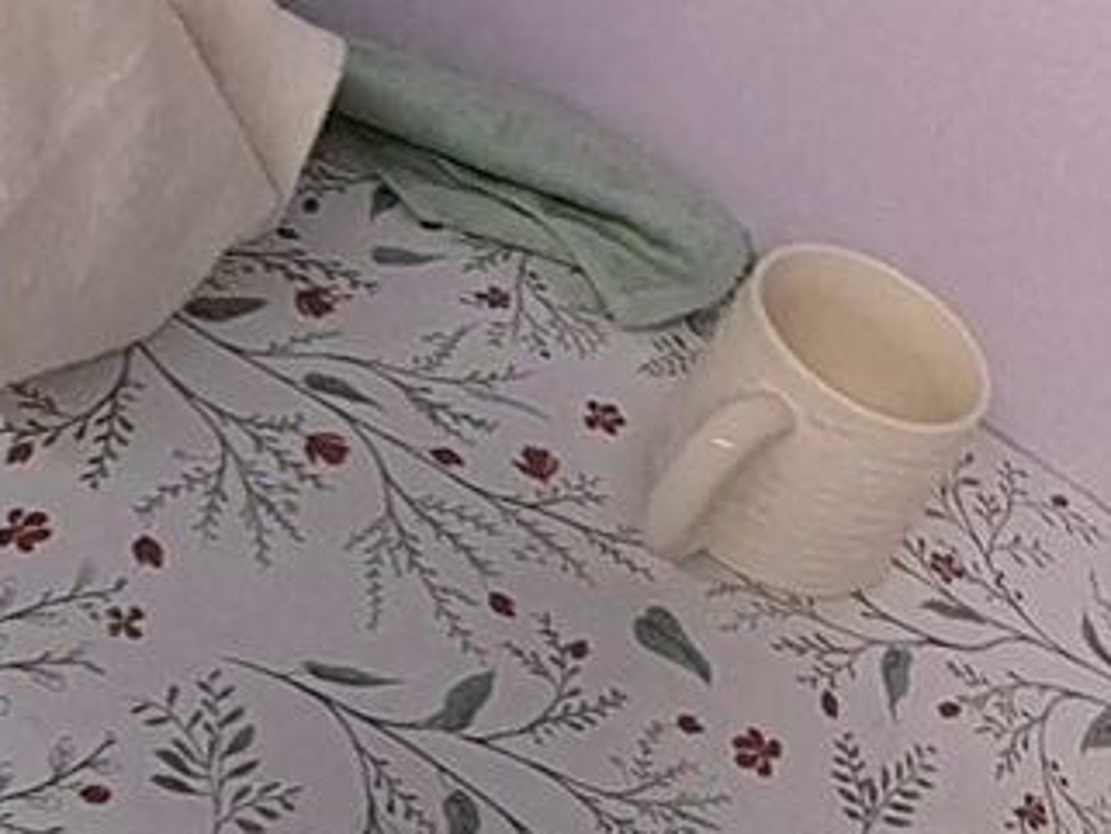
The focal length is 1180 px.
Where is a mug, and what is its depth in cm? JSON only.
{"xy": [832, 399], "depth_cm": 34.3}
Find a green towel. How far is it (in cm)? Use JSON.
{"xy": [496, 160], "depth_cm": 49.5}
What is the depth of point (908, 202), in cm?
46.9
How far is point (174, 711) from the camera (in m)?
0.314
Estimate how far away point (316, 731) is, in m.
0.322
